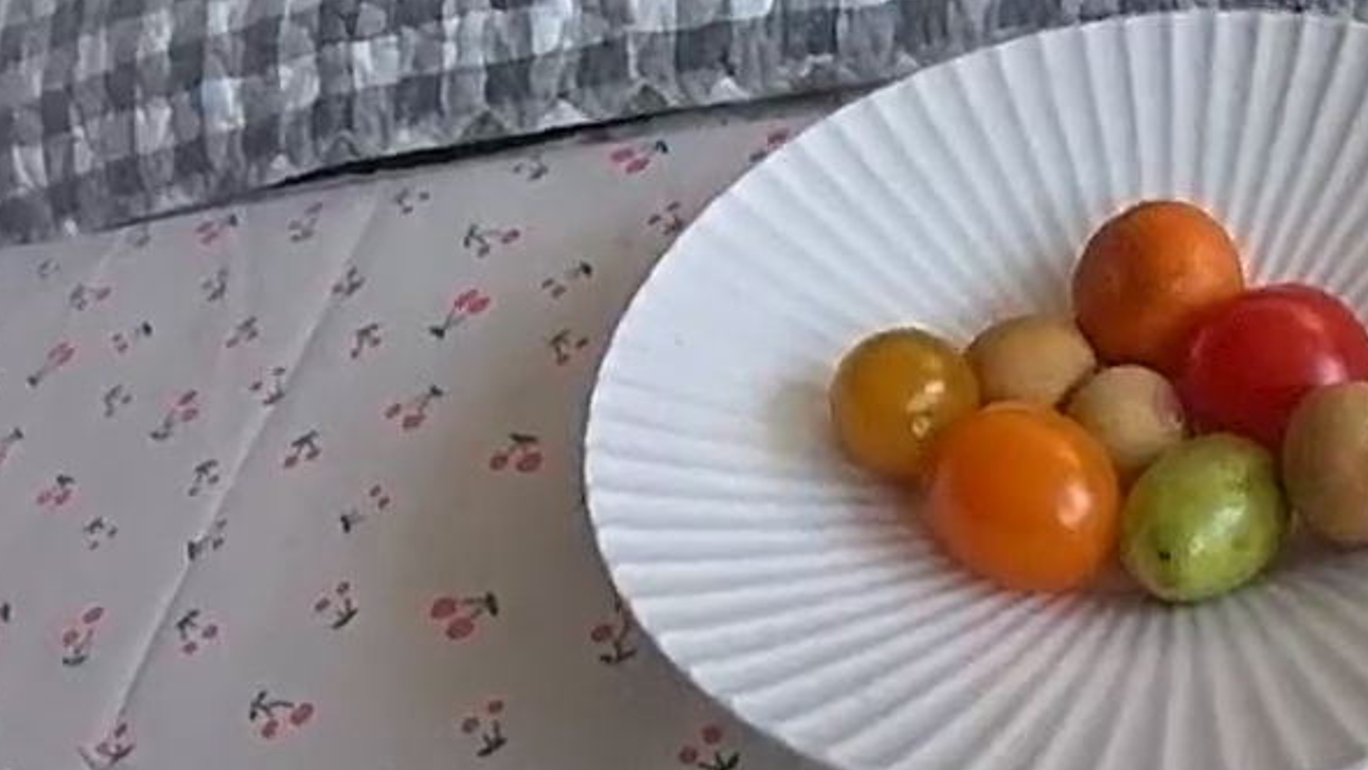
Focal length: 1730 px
Q: With the gripper camera view in mind, would the green fruit at (1206,513) be wider than 4.6 cm?
[A] No
[B] Yes
A: [A] No
Q: Is the orange tomato at (1026,492) narrow enough to go between the gripper's fingers at their full opening of 2.1 cm?
[A] No
[B] Yes
A: [A] No
Q: Camera stays still; the green fruit at (1206,513) moves. Right or left to be horizontally centred?
[A] left
[B] right
A: [A] left
Q: If the orange tomato at (1026,492) had to go to where the green fruit at (1206,513) is, what would the move be in the camera's left/right, up/down and forward/back directions?
[A] left 3 cm, down 0 cm, back 1 cm
[B] right 3 cm, down 0 cm, back 1 cm
A: [B] right 3 cm, down 0 cm, back 1 cm
